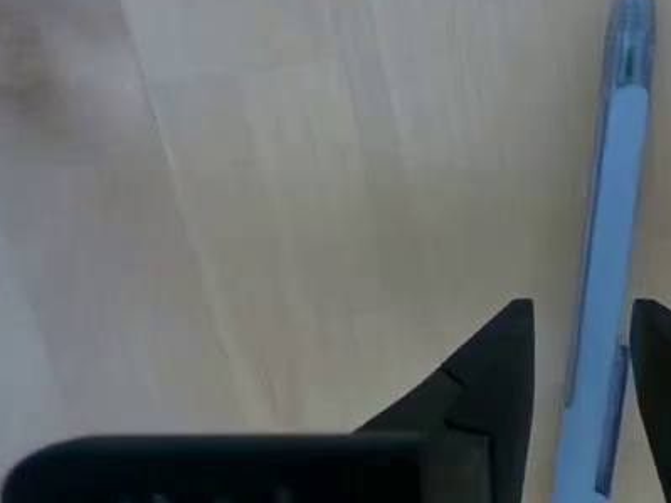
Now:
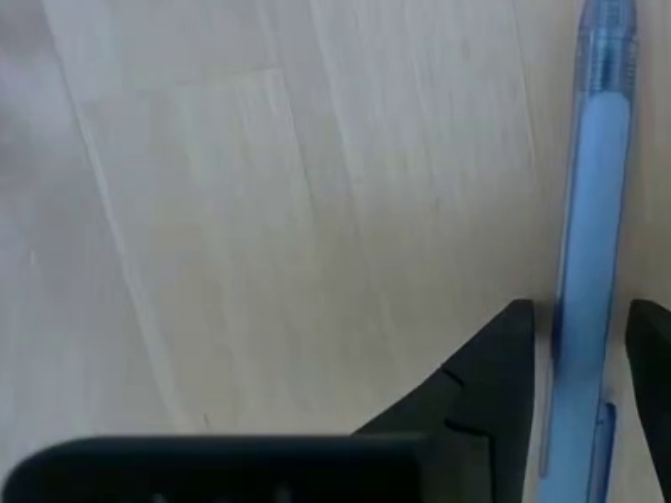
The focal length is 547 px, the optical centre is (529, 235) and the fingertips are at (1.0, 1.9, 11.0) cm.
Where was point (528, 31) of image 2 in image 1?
[562, 31]
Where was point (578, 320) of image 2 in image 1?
[601, 279]
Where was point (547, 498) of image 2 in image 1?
[571, 427]
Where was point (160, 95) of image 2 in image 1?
[227, 79]
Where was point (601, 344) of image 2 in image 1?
[619, 299]
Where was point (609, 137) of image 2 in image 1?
[632, 126]
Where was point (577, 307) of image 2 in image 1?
[600, 271]
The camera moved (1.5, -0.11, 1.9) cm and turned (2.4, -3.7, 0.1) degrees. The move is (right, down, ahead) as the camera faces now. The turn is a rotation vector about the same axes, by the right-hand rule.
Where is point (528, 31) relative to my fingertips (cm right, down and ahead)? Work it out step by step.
Match in image 1: (562, 31)
Lens distortion: small
Corrected for the turn = (562, 31) rotated by (-2.4, 3.7, -0.1) degrees = (597, 56)
Shift in x = 597 - 528 = 69 px
Pixels from centre = 597 - 529 = 68 px
Depth = (focal length * move right - pixels from centre * move ahead) / shift = (547 * 1.5 - 68 * 1.9) / 69 = (820.5 - 129.2) / 69 = 691.3 / 69 = 10.0 cm
Right of the camera = (x - centre x) * depth / focal length = (528 - 529) * 10.0 / 547 = 0.0 cm
Down from the camera = (y - centre y) * depth / focal length = (31 - 235) * 10.0 / 547 = -3.7 cm
From the fingertips = (right, down, depth) - fingertips = (0.0, -3.7, 10.0) - (1.0, 1.9, 11.0) = (-1.0, -5.6, -1.0) cm
Is that point where the fingertips would close? no
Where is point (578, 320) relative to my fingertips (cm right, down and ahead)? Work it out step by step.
Match in image 1: (601, 279)
Lens distortion: small
Corrected for the turn = (601, 279) rotated by (-2.4, 3.7, -0.1) degrees = (638, 303)
Shift in x = 638 - 578 = 60 px
Pixels from centre = 638 - 529 = 109 px
Depth = (focal length * move right - pixels from centre * move ahead) / shift = (547 * 1.5 - 109 * 1.9) / 60 = (820.5 - 207.1) / 60 = 613.4 / 60 = 10.2 cm
Right of the camera = (x - centre x) * depth / focal length = (578 - 529) * 10.2 / 547 = 0.9 cm
Down from the camera = (y - centre y) * depth / focal length = (320 - 235) * 10.2 / 547 = 1.6 cm
From the fingertips = (right, down, depth) - fingertips = (0.9, 1.6, 10.2) - (1.0, 1.9, 11.0) = (-0.1, -0.3, -0.8) cm
Is that point where the fingertips would close? yes
